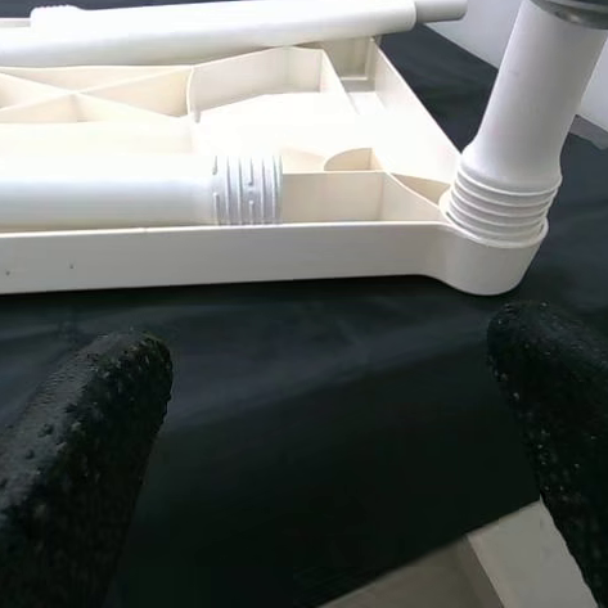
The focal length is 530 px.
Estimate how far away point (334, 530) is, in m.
0.213
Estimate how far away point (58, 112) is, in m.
0.329
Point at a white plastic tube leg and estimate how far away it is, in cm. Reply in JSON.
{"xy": [508, 176], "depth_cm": 21.7}
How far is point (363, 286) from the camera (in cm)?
25.1
